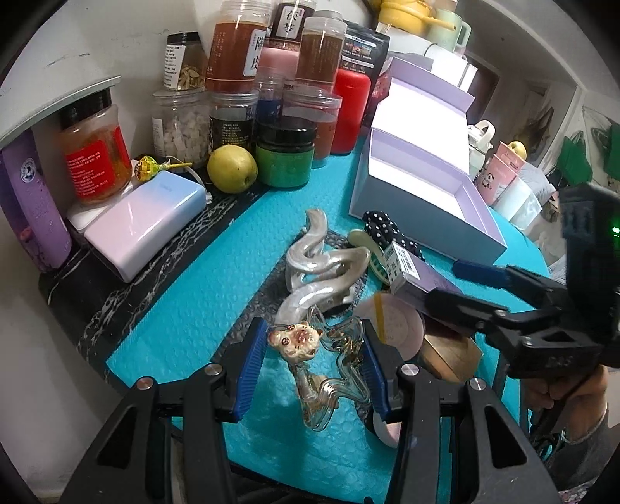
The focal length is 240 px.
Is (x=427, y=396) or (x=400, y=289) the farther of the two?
(x=400, y=289)

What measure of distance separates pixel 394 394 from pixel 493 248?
28.8 cm

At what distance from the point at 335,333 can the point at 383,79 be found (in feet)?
1.767

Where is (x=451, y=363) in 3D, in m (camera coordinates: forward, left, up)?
(0.137, -0.102, -0.072)

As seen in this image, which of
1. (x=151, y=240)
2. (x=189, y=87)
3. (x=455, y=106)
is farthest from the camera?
(x=455, y=106)

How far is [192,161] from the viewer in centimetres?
26.1

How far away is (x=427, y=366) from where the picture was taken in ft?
0.480

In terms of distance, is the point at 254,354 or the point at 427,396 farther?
the point at 254,354

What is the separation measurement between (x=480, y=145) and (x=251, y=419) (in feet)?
2.062

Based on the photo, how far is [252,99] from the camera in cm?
22.5

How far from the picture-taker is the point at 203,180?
0.262 metres

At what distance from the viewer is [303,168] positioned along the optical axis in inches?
10.50

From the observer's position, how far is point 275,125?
9.18 inches

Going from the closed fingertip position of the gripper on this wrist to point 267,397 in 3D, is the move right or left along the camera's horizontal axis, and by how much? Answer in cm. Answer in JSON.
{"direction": "left", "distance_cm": 2.6}

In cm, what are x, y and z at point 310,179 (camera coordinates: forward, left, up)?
(31.0, -0.3, 11.2)

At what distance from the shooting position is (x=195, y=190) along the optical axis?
0.669ft

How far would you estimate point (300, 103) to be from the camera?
0.260 metres

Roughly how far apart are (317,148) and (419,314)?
10.35 inches

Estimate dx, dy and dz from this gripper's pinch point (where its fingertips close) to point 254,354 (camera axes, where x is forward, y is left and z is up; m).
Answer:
(-0.039, 0.022, -0.004)

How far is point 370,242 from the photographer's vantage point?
0.226 meters

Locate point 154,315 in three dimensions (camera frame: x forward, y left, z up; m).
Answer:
(0.148, 0.116, -0.040)

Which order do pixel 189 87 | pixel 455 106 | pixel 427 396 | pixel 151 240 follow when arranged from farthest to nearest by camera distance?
pixel 455 106, pixel 189 87, pixel 151 240, pixel 427 396

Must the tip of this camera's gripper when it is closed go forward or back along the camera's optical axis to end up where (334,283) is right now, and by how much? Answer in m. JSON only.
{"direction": "forward", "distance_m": 0.034}

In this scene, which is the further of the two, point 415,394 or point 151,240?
point 151,240

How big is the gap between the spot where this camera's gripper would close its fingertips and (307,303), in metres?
0.022

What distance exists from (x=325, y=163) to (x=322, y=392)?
0.322m

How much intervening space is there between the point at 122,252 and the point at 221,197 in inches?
5.30
